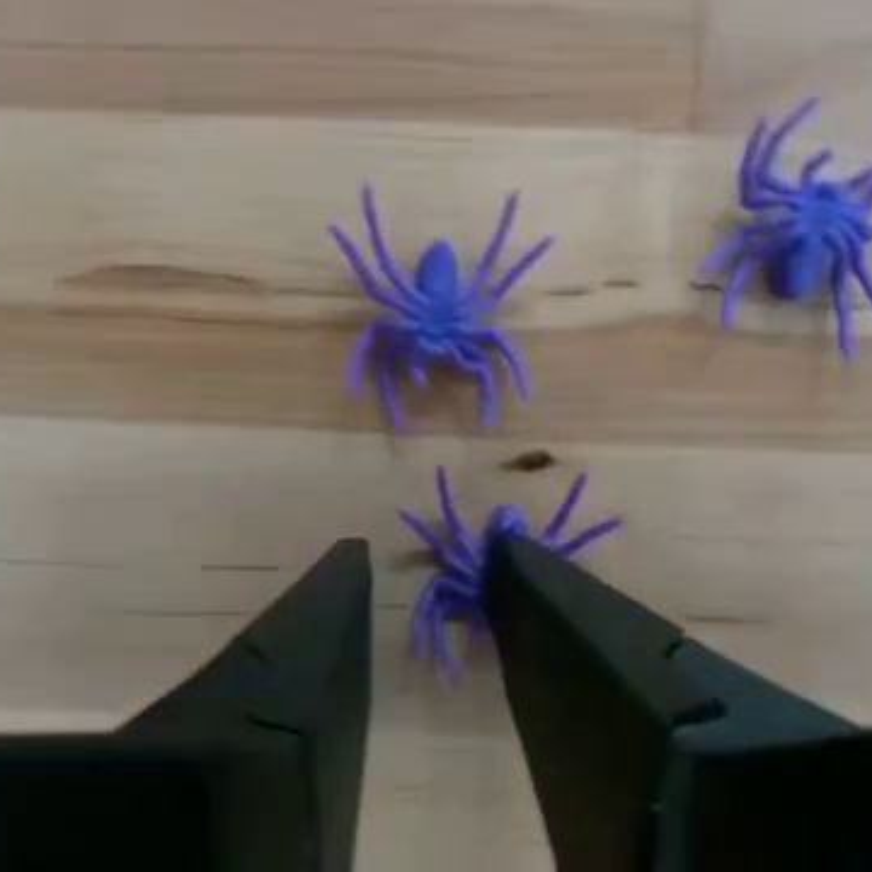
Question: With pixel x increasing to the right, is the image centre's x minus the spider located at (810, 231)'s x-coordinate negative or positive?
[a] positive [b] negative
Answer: [b] negative

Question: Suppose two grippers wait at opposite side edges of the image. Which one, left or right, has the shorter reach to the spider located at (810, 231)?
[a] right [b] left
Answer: [a] right

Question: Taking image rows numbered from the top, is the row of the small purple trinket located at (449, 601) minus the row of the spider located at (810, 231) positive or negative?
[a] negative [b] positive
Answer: [b] positive

